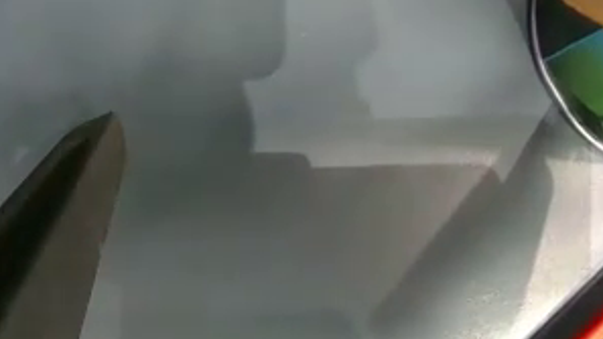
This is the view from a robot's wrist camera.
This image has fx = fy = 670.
Operator: Can you tell how far pixel (35, 116) is from the camera?
Robot: 13.8 cm
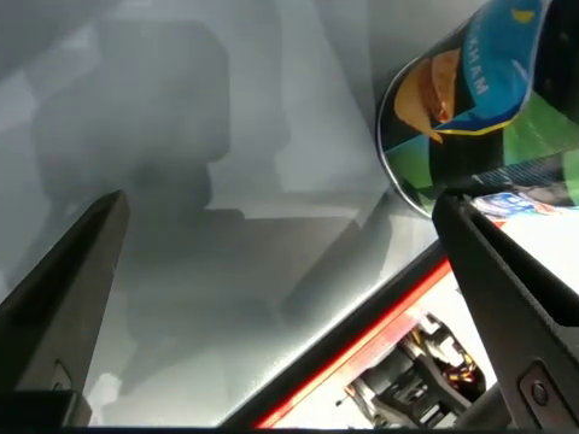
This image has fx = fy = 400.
Operator: Can you tell how far pixel (433, 172) is from the camera?
Robot: 13.2 cm
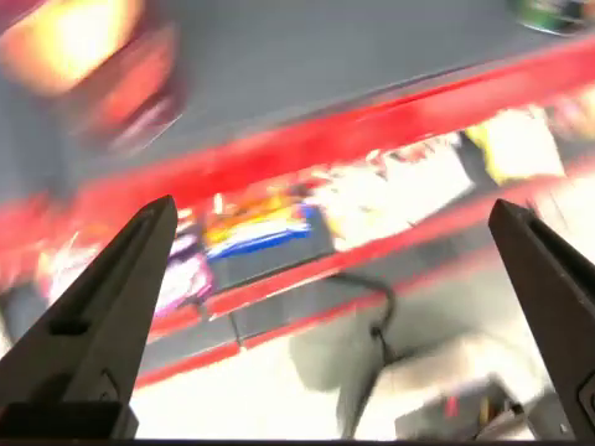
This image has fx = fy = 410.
Operator: Can you tell how far pixel (565, 119) is from the camera?
Robot: 76.2 cm
